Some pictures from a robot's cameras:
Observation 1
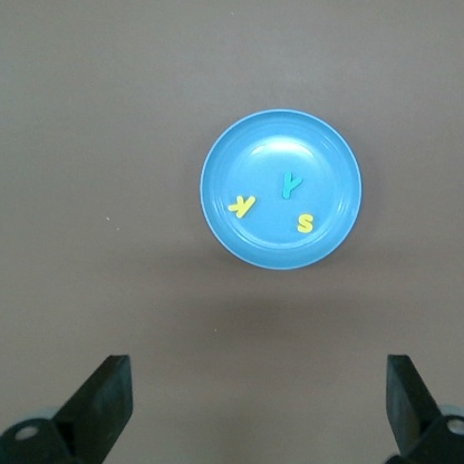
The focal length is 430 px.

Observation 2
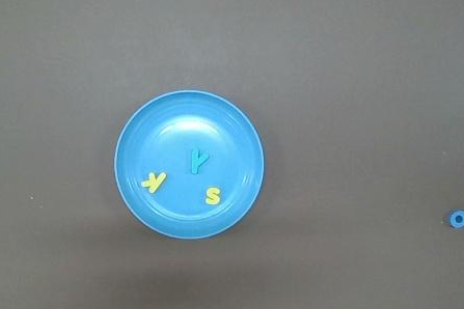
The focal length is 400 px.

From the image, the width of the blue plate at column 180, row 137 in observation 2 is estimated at 199 mm.
